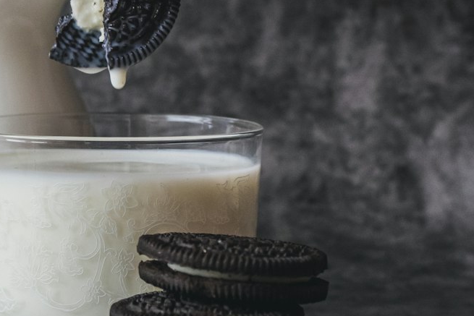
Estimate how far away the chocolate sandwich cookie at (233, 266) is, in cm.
41.4
